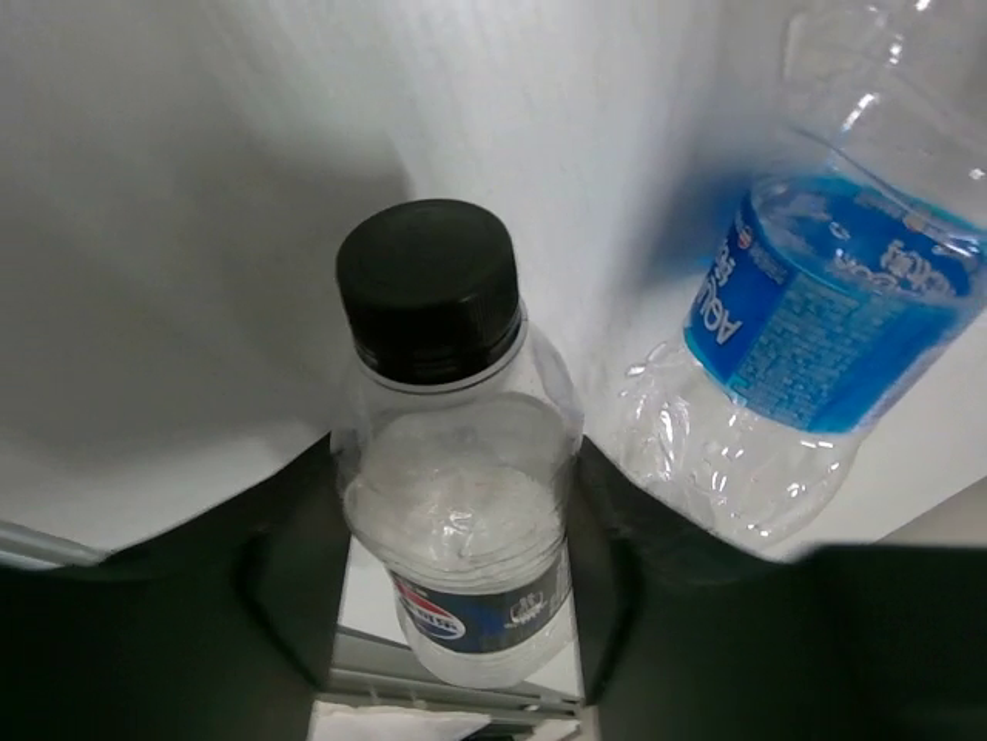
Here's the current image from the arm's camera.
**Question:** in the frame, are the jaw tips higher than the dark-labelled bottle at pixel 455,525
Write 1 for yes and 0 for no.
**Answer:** 1

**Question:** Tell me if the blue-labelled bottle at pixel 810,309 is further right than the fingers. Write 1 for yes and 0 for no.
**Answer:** 1

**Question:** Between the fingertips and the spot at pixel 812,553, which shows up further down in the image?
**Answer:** the spot at pixel 812,553

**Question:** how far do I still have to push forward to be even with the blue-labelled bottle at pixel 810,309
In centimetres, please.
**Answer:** 1.2 centimetres

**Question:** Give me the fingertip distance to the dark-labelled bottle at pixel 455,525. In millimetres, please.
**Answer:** 38 millimetres

